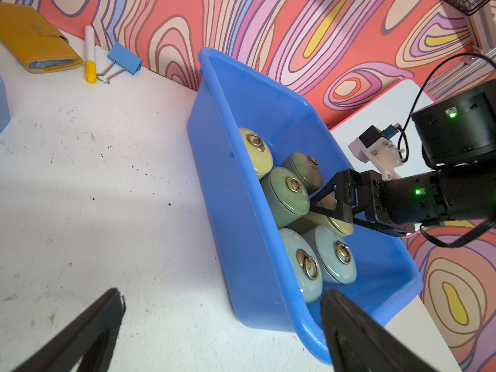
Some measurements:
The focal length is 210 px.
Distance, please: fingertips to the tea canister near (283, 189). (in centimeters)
around 22.5 cm

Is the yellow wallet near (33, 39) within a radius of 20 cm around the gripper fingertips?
no

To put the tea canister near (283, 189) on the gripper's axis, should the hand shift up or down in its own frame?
down

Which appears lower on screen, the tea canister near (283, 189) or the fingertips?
the fingertips

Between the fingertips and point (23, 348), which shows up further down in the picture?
point (23, 348)

